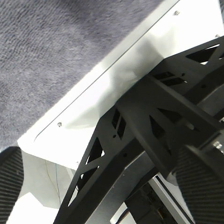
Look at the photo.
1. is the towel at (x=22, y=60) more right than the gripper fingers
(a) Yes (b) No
(b) No
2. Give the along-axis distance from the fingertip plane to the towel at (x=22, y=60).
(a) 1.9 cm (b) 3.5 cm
(b) 3.5 cm
